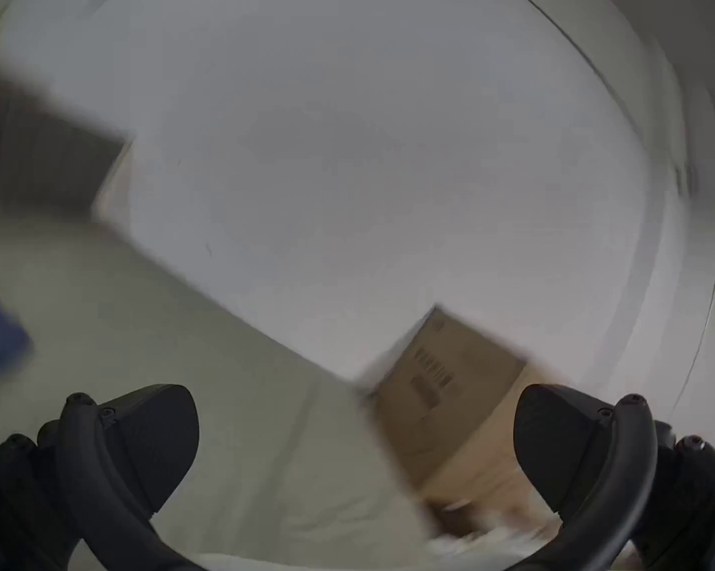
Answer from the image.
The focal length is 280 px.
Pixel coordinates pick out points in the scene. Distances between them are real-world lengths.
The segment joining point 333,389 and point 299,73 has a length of 51.3in.
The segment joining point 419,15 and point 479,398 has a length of 66.1in.
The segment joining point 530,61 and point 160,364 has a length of 82.6in.
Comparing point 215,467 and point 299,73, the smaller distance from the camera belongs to point 215,467.
